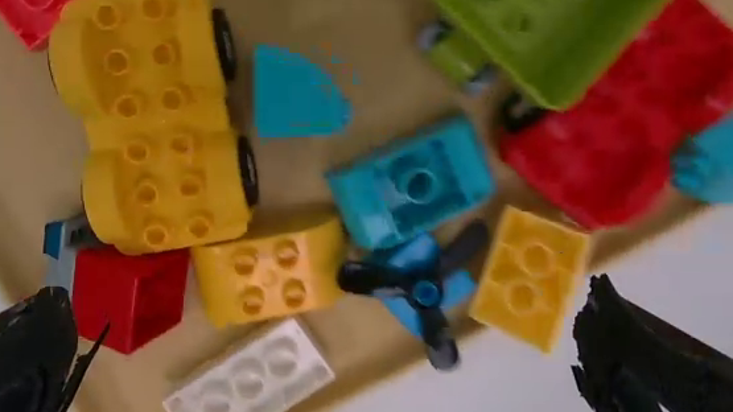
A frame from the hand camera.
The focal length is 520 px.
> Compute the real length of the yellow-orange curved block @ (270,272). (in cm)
Around 5.8 cm long.
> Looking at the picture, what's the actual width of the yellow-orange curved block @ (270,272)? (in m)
I'd put it at 0.041 m.
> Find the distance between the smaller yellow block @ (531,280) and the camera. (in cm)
Somewhere near 19.8 cm.
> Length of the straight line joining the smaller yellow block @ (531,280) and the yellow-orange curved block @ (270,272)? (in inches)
That's roughly 4.0 in.
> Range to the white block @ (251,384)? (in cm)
Depth: 21.4 cm.
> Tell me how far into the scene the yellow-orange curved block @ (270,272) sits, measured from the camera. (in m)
0.201 m, roughly.
